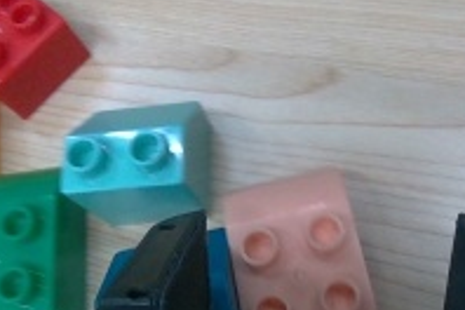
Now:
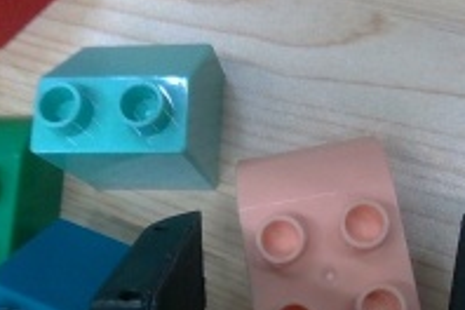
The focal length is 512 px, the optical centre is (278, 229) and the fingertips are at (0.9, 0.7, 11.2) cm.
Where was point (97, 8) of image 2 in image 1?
[104, 81]
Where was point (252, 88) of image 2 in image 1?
[234, 134]
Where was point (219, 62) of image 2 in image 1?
[206, 115]
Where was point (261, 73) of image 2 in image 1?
[241, 122]
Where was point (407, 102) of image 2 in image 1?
[361, 135]
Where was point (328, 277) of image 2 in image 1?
[298, 275]
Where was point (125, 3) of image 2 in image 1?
[127, 76]
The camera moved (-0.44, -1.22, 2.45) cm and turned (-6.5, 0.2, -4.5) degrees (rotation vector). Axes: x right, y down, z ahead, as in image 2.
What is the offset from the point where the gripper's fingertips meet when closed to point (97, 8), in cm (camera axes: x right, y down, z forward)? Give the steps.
Match in image 1: (104, 81)
Lens distortion: small
With the camera's turn undone = (104, 81) rotated by (6.5, -0.2, 4.5) degrees = (110, 1)
Disparity in x = 110 − 97 = 13 px
Pixels from centre = 110 − 278 = -168 px
Depth = (focal length × move right − pixels from centre × move ahead) ÷ disparity = (512 × (-0.44) − (-168) × 2.45) ÷ 13 = (-225.28 − (-411.6)) ÷ 13 = 186.32 ÷ 13 = 14.3 cm
Right of the camera = (x − centre x) × depth ÷ focal length = (97 − 278) × 14.3 ÷ 512 = -5.1 cm
Down from the camera = (y − centre y) × depth ÷ focal length = (8 − 229) × 14.3 ÷ 512 = -6.2 cm
Offset = (right, down, depth) − fingertips = (-5.1, -6.2, 14.3) − (0.9, 0.7, 11.2) = (-6.0, -6.9, 3.1) cm
Between the fingers? no
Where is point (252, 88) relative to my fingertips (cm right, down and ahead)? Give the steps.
Match in image 1: (234, 134)
Lens distortion: small
With the camera's turn undone = (234, 134) rotated by (6.5, -0.2, 4.5) degrees = (241, 69)
Disparity in y = 69 − 88 = -19 px
Pixels from centre = 69 − 229 = -160 px
Depth = (focal length × move down − pixels from centre × move ahead) ÷ disparity = (512 × (-1.22) − (-160) × 2.45) ÷ (-19) = (-624.64 − (-392)) ÷ (-19) = -232.64 ÷ (-19) = 12.2 cm
Right of the camera = (x − centre x) × depth ÷ focal length = (252 − 278) × 12.2 ÷ 512 = -0.6 cm
Down from the camera = (y − centre y) × depth ÷ focal length = (88 − 229) × 12.2 ÷ 512 = -3.4 cm
Offset = (right, down, depth) − fingertips = (-0.6, -3.4, 12.2) − (0.9, 0.7, 11.2) = (-1.5, -4.1, 1.0) cm
Between the fingers? no
